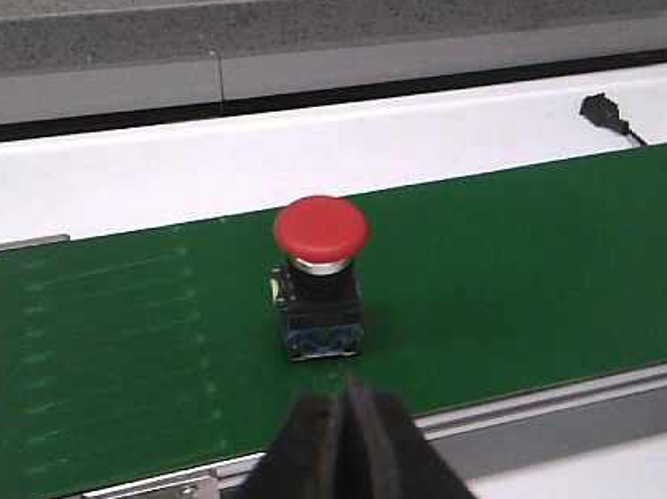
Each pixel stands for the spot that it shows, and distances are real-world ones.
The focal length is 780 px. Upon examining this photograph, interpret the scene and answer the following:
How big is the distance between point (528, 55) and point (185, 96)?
0.28 meters

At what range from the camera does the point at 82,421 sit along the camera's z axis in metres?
0.34

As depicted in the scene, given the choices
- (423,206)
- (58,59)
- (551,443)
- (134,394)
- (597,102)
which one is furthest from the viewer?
(597,102)

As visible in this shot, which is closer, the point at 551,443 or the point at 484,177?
the point at 551,443

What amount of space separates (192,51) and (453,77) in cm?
21.1

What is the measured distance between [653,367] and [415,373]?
112mm

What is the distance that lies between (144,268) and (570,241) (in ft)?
0.74

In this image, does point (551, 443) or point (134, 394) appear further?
point (551, 443)

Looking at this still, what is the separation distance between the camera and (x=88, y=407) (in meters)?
0.34

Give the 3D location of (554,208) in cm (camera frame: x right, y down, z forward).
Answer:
(12.4, -2.3, 43.9)

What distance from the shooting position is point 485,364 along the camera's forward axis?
1.189ft

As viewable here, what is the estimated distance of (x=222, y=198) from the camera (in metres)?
0.54

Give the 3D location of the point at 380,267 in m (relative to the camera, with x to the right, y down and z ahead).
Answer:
(0.024, 0.009, 0.405)

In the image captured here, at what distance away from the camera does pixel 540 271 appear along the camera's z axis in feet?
1.33

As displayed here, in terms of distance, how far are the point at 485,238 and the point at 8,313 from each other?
0.24 meters

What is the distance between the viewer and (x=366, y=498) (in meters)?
0.10

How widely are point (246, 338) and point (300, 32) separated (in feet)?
0.93

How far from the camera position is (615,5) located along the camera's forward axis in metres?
0.61

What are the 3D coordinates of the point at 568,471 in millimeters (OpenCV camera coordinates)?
(121, 114, 400)

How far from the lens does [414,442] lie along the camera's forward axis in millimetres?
99

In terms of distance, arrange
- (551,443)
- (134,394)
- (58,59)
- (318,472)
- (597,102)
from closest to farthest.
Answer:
1. (318,472)
2. (134,394)
3. (551,443)
4. (58,59)
5. (597,102)

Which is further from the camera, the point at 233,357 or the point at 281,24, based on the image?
the point at 281,24

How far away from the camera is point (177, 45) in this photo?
556 millimetres
